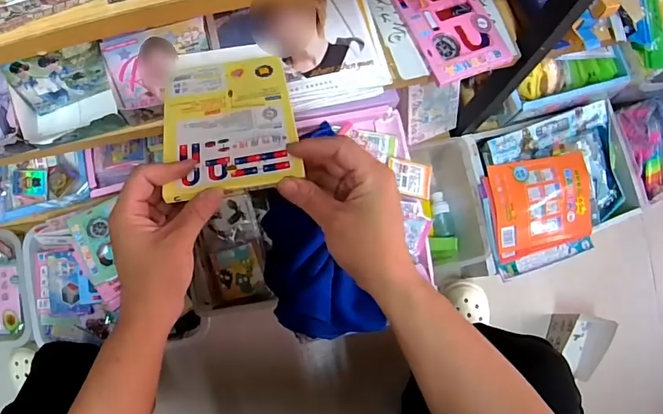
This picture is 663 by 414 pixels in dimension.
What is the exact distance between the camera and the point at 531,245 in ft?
2.539

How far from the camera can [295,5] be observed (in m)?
0.462

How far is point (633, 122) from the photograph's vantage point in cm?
82.6

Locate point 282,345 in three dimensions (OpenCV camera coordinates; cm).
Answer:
(-7.7, 24.3, 81.8)

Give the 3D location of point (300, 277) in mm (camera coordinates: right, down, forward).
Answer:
(-33, 78, 535)

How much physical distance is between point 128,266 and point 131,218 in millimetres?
34

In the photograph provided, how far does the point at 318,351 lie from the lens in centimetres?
83.2

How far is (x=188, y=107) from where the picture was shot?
0.384 metres

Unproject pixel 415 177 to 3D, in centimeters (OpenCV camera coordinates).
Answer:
(11.7, -3.9, 66.8)

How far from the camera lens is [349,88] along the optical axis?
0.475 meters

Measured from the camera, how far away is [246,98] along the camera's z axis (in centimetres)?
39.0

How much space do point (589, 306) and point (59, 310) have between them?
3.415ft

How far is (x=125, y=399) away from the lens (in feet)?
0.971

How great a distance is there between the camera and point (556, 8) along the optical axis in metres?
0.465
